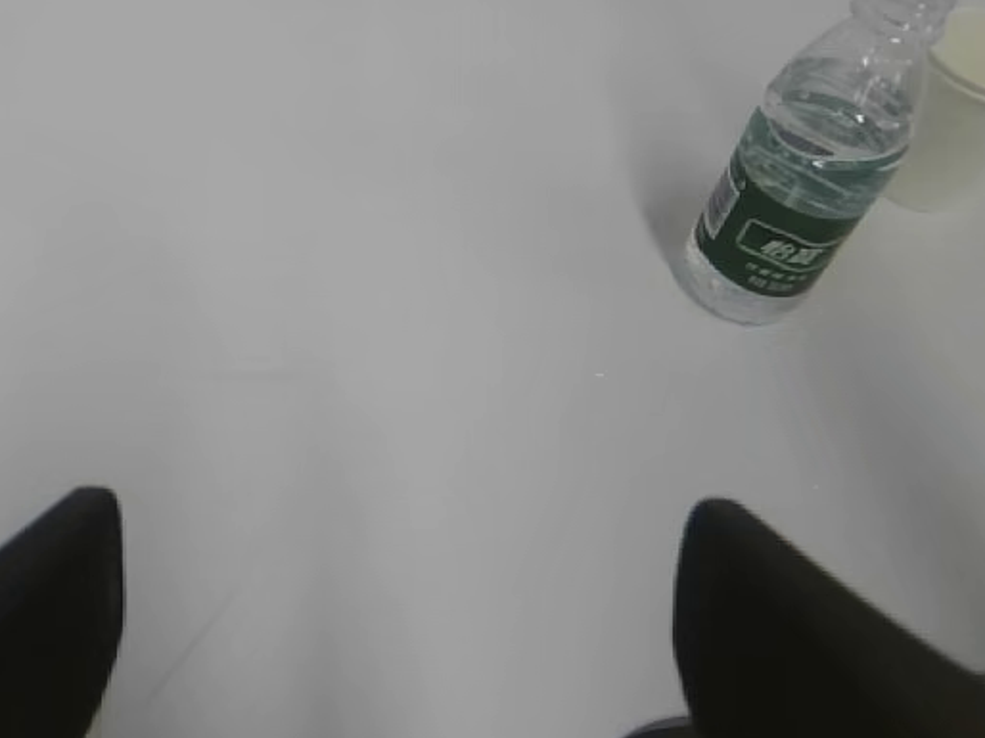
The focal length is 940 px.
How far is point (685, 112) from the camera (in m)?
0.530
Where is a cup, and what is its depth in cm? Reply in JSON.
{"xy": [961, 129], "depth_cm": 44.6}
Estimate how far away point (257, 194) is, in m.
0.469
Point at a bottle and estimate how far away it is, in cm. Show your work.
Location: (824, 142)
Endpoints: (764, 102), (890, 174)
Size in pixels = √((890 - 764)² + (174 - 102)²) = 145 px
Physical size ≈ 5.4 cm
Depth = focal length × physical size / size in pixels = 940 × 5.4 / 145 = 35.0 cm
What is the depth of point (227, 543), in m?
0.355
